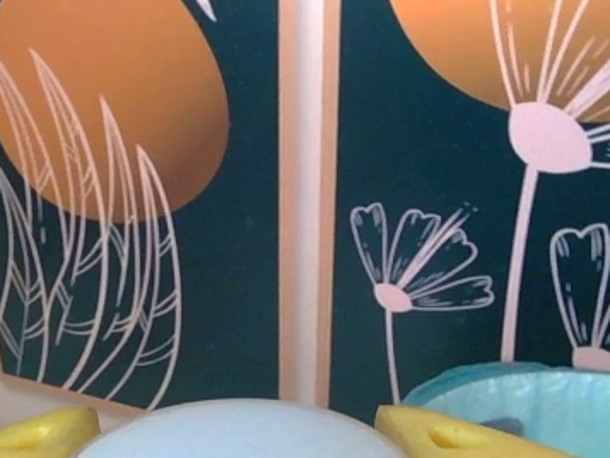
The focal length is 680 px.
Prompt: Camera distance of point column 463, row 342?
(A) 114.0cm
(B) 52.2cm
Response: B

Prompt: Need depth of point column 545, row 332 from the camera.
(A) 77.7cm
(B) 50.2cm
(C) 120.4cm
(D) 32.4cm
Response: B

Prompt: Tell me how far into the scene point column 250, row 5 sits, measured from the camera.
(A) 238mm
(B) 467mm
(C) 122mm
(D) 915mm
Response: B

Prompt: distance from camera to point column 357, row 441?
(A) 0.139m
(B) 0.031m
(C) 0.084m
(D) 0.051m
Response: C

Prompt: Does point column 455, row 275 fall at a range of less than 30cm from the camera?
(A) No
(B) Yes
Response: A

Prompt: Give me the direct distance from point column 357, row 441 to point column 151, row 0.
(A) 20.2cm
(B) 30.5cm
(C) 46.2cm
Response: C

